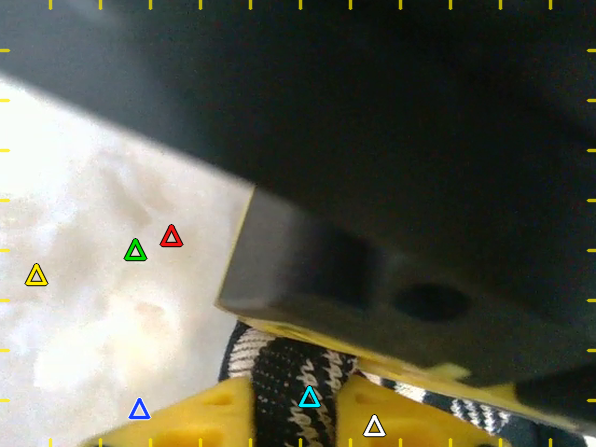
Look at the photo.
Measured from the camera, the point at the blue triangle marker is 99 mm away.
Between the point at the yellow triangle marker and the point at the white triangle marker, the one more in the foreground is the point at the white triangle marker.
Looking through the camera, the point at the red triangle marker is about 113 mm away.
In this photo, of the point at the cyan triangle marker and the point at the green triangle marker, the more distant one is the point at the green triangle marker.
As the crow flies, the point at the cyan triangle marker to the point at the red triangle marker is 57 mm.
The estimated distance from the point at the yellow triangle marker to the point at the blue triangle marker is 40 mm.
